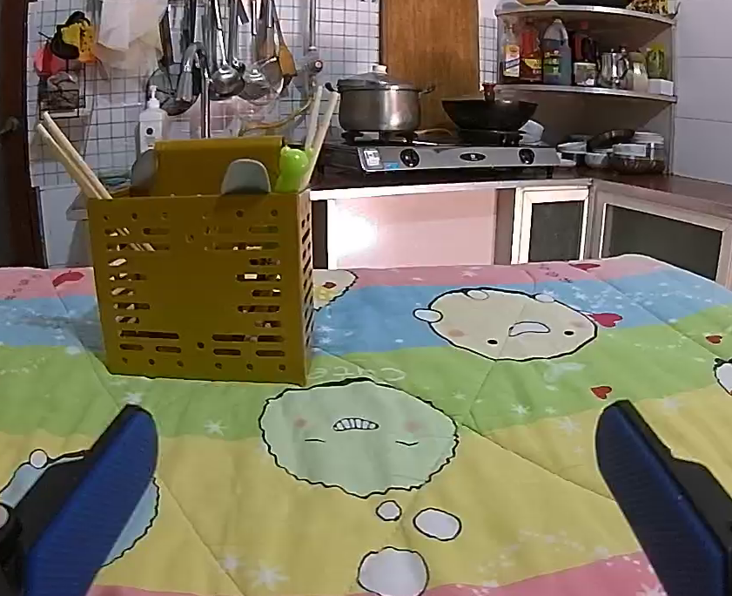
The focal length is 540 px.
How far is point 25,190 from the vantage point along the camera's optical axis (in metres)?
1.444

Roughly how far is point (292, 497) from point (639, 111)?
222.9cm

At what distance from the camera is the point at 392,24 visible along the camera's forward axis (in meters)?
1.756

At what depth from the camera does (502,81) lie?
2.003m

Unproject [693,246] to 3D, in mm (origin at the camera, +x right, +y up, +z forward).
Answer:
(930, 129, 1319)

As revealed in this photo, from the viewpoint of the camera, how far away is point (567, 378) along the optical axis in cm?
34.6

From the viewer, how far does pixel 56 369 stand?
35.5cm

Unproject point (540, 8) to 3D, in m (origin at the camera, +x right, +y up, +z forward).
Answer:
(0.689, 1.121, 1.801)

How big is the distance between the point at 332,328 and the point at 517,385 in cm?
16.8

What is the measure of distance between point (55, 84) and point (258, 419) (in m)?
1.399

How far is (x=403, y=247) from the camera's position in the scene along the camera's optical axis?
4.791 feet

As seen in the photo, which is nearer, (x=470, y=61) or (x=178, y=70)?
(x=178, y=70)

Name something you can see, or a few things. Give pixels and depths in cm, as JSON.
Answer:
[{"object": "pot", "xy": [377, 105], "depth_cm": 144.3}]

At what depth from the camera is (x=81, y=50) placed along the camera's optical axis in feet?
4.009

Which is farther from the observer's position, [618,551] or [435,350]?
[435,350]

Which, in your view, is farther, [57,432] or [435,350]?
[435,350]

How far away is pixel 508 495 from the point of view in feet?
0.810

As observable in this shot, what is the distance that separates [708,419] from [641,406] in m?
0.045
